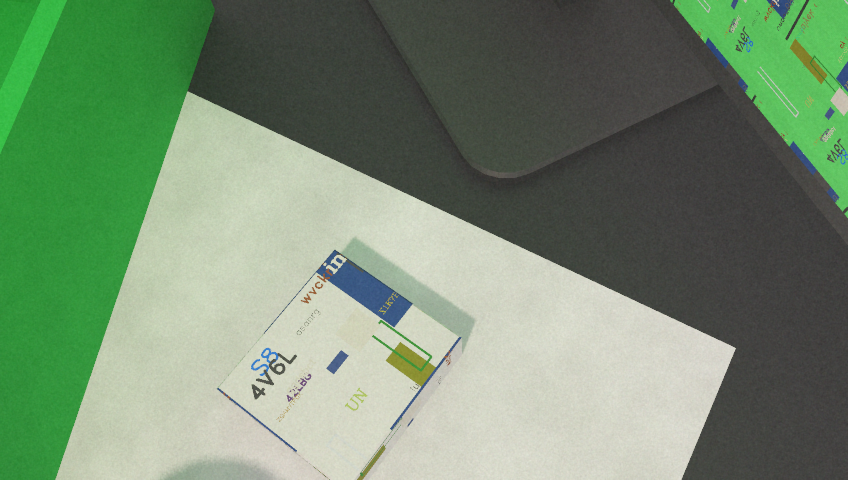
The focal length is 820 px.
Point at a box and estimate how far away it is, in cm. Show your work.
Location: (343, 370)
Endpoints: (285, 443), (402, 296)
Apparent size = sqrt((402 - 285)^2 + (443 - 296)^2) = 188 px
Actual size ≈ 8.1 cm
Depth = focal length * actual size / apparent size = 820 * 8.1 / 188 = 35.3 cm
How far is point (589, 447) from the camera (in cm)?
36.5
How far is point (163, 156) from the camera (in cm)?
43.8
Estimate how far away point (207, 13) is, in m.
0.47
